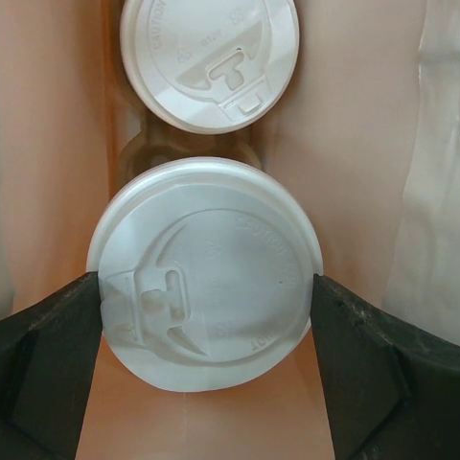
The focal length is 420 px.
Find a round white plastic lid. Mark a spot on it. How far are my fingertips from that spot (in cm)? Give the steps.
Where the fingertips would meet: pixel (205, 282), depth: about 14.9 cm
Round white plastic lid: pixel (205, 258), depth: about 14.4 cm
Ahead = object depth - fingertip depth = 14.4 - 14.9 = -0.5 cm
Right of the fingertips: about 0.0 cm
Down from the fingertips: about -0.9 cm
Distance = sqrt(ahead^2 + right^2 + down^2) = sqrt((-0.5)^2 + 0.0^2 + (-0.9)^2) = 1.0 cm
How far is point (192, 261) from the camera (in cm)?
14.4
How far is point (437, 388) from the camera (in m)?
0.064
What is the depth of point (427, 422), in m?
0.067
